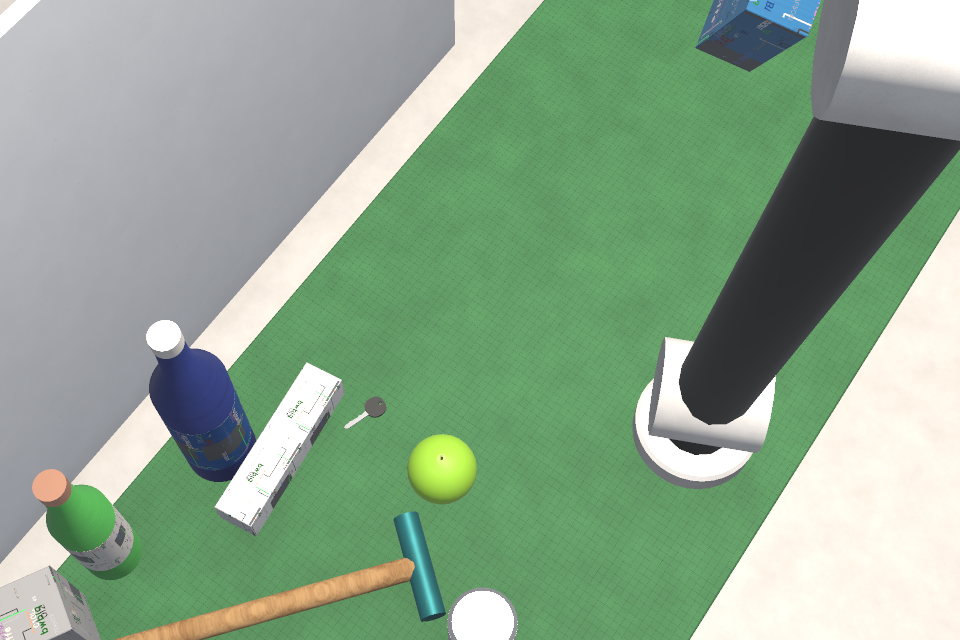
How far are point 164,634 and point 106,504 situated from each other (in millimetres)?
159

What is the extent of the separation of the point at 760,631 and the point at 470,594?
858mm

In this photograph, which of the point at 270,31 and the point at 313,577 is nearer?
the point at 313,577

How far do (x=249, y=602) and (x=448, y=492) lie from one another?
230 millimetres

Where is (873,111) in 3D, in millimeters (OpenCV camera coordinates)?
(186, -99, 609)

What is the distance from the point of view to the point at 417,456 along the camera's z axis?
1.34 meters

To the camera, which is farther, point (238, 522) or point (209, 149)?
point (209, 149)

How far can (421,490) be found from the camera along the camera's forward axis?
1.33 m

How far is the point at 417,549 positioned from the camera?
1329 millimetres

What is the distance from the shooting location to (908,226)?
1527mm

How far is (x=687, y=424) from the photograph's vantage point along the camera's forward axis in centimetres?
127.7

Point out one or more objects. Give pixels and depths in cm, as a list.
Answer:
- bottle (198, 404): 120.5 cm
- key (370, 410): 141.8 cm

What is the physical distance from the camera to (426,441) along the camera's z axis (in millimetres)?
1346

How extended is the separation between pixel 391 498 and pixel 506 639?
0.24m

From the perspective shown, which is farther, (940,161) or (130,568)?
(130,568)

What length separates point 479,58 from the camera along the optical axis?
2358 mm

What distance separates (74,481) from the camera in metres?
2.01

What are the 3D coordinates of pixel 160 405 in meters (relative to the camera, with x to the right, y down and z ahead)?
(-0.301, 0.080, 1.211)
